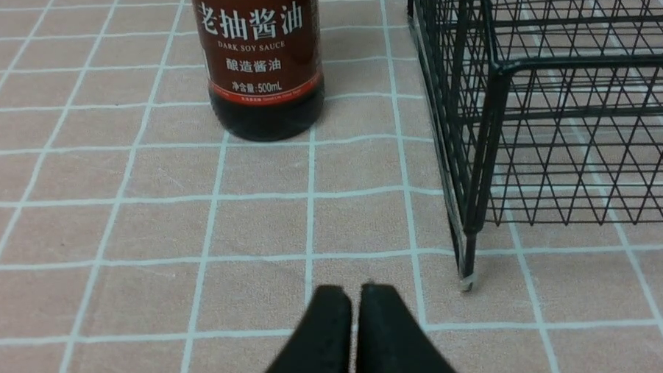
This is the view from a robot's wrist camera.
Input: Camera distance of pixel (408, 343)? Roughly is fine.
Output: ~9 cm
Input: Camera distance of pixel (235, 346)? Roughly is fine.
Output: ~27 cm
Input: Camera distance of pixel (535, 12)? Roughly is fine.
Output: ~44 cm
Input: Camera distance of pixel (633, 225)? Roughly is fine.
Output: ~31 cm
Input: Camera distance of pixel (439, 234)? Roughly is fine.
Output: ~31 cm
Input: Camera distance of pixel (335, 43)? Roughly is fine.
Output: ~43 cm
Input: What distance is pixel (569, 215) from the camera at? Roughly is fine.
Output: ~31 cm
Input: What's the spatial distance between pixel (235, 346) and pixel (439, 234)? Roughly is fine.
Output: ~11 cm
